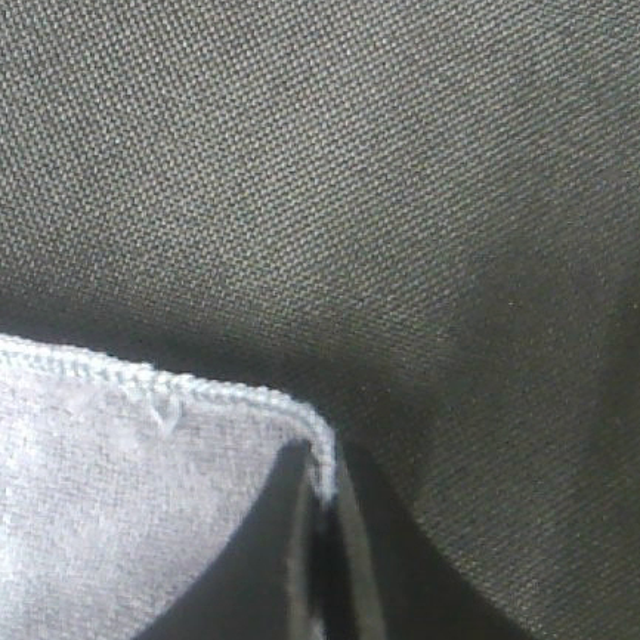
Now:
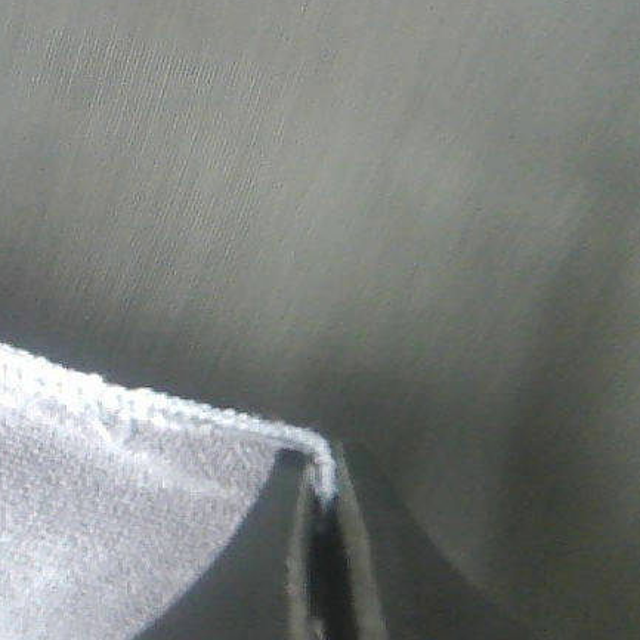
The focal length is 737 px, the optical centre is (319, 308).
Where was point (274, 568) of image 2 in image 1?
on the gripper
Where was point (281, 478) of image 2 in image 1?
on the gripper
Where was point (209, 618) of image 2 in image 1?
on the gripper
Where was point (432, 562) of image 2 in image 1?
on the gripper
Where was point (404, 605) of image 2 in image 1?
on the gripper
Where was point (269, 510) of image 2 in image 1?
on the gripper
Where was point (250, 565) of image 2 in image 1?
on the gripper
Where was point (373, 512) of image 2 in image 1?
on the gripper
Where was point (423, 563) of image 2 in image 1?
on the gripper
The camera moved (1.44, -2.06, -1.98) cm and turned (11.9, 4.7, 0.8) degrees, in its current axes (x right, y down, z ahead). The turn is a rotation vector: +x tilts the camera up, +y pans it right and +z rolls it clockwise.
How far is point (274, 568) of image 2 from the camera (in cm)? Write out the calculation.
Same point in image 1: it moves with the camera, so can't triangulate
Depth ~ 8.0 cm
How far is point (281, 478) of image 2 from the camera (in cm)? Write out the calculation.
Same point in image 1: it moves with the camera, so can't triangulate
Depth ~ 10.3 cm
